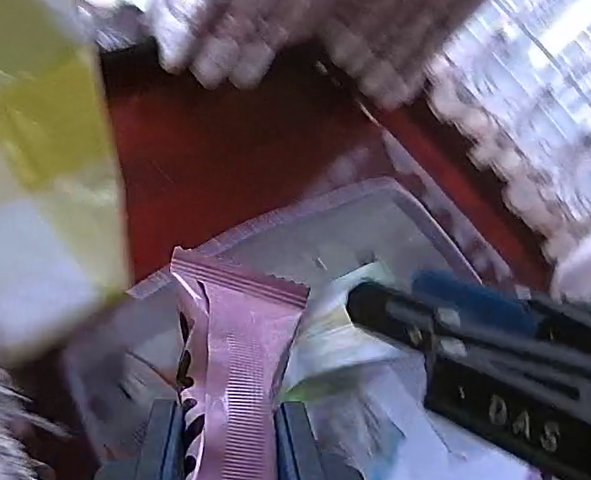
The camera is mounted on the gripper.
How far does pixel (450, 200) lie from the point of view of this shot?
1.87 metres
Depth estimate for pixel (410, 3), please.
1.43 metres
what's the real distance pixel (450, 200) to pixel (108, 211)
1.76 metres
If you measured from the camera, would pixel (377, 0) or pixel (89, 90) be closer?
pixel (89, 90)
